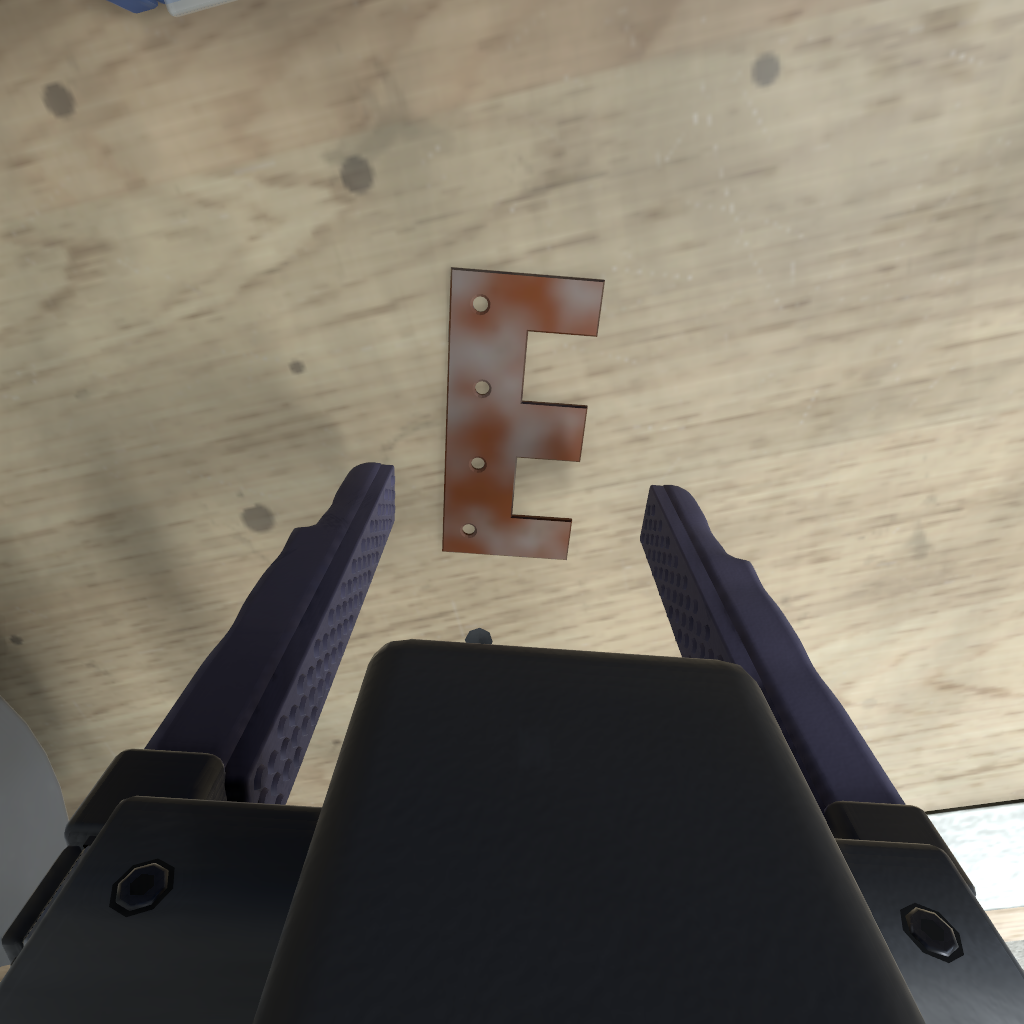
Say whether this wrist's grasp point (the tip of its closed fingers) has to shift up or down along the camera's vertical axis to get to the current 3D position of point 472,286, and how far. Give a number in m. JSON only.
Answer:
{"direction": "up", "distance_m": 0.066}

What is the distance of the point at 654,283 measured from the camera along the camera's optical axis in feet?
0.632

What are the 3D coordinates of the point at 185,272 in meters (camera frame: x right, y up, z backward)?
(-0.100, 0.073, -0.192)

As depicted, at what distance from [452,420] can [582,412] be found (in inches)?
1.72

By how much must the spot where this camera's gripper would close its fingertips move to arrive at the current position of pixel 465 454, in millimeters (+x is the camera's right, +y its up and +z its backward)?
(-18, 17, -48)

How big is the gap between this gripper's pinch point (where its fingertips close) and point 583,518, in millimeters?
66

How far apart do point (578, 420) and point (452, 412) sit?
0.042m

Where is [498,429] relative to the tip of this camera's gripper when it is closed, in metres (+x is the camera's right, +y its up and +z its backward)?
(-0.007, 0.025, -0.044)

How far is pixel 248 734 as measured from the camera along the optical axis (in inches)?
3.18

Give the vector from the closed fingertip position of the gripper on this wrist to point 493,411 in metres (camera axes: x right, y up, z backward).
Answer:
(-0.008, 0.031, -0.041)

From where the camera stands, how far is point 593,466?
0.220m

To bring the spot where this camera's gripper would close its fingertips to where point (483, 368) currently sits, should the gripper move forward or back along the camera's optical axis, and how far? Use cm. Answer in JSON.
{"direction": "forward", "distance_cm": 3.4}

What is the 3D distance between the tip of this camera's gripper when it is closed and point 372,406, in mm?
73

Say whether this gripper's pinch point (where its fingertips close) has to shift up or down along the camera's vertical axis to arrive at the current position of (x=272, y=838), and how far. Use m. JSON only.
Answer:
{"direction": "down", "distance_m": 0.032}

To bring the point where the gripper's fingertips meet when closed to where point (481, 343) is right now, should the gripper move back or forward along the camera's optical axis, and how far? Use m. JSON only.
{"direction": "forward", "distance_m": 0.031}

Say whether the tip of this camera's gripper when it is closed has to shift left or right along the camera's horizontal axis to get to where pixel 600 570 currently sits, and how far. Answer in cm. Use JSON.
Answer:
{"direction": "right", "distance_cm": 3.2}

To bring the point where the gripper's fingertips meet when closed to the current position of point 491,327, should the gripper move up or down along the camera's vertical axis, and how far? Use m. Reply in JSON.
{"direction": "up", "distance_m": 0.055}

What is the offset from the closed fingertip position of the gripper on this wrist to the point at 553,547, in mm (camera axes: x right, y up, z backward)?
(13, -16, -64)

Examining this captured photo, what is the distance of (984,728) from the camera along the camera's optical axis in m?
0.276

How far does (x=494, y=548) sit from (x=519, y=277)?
96mm
